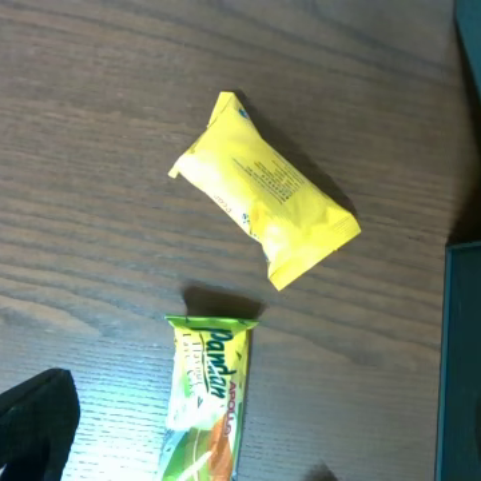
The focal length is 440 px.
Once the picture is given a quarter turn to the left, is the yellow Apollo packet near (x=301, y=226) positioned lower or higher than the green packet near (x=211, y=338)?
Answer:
higher
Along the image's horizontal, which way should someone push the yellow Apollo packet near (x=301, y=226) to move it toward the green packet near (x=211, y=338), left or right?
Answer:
left
